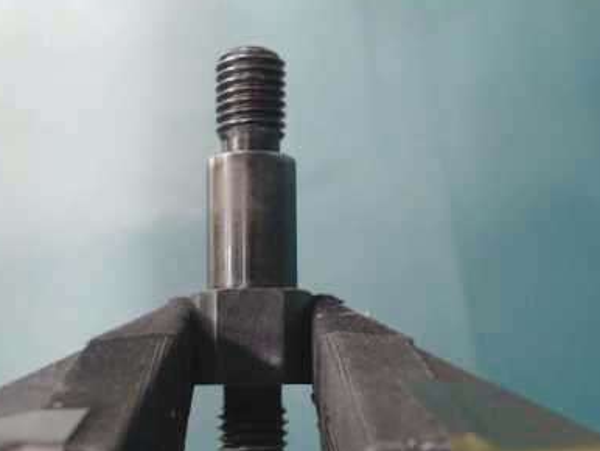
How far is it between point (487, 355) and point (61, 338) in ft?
0.423

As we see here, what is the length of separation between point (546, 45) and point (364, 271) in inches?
4.65

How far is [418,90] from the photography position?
361mm

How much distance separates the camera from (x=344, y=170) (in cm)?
34.1

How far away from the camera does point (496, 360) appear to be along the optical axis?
29.9 centimetres

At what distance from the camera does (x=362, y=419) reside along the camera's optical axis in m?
0.103

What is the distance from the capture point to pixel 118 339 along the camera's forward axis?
127 mm

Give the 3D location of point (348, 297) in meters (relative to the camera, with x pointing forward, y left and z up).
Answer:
(0.312, -0.015, -0.022)

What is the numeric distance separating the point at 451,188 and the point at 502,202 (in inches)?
0.68

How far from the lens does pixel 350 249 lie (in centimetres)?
32.3

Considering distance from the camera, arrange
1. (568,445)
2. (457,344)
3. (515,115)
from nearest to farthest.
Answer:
(568,445) < (457,344) < (515,115)

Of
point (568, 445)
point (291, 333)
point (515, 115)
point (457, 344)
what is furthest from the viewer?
point (515, 115)

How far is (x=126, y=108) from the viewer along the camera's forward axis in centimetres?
36.0

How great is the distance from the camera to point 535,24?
37.9cm

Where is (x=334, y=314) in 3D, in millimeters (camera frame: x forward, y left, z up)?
(142, -5, -13)

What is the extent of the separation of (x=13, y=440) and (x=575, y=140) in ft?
0.938

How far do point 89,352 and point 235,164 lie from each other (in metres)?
0.042

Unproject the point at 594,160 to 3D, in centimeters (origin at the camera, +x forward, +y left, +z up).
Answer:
(34.2, -9.8, 2.1)

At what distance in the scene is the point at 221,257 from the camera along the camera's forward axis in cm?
15.4

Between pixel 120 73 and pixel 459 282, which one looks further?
pixel 120 73

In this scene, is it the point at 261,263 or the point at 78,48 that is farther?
the point at 78,48

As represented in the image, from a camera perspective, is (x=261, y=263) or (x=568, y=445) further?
(x=261, y=263)

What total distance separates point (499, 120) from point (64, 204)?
0.494 ft
